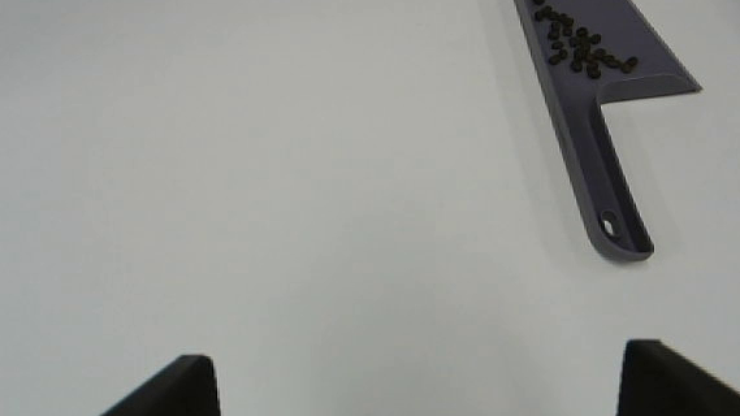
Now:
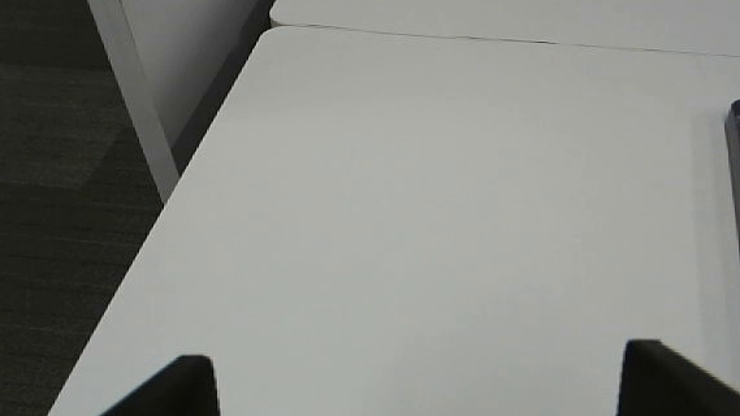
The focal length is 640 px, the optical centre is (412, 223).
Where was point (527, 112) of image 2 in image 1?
[300, 6]
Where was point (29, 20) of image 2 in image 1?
out of view
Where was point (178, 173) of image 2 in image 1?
out of view
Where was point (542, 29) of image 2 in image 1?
out of view
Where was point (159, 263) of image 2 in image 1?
out of view
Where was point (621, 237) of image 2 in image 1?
[429, 116]
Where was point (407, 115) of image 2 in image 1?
[168, 45]
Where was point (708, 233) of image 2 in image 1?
[510, 85]
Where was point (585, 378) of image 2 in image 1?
[430, 273]
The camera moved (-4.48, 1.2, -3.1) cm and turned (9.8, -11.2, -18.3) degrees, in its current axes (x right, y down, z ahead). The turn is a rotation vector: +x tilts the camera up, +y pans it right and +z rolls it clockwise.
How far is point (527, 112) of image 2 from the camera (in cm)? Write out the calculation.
Same point in image 1: (300, 6)
Lens distortion: small
Corrected for the turn = (300, 6) rotated by (-9.8, 11.2, 18.3) degrees = (480, 119)
Parallax in x = 480 - 527 = -47 px
Pixels from centre = 480 - 412 = 68 px
Depth = (focal length × move right - pixels from centre × move ahead) / parallax = (640 × (-4.48) - 68 × (-3.1)) / (-47) = (-2867.2 - (-210.8)) / (-47) = -2656.4 / (-47) = 56.5 cm
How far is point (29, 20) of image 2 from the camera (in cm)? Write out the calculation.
Same point in image 1: out of view, so can't triangulate
Estimated depth ≈ 200.4 cm
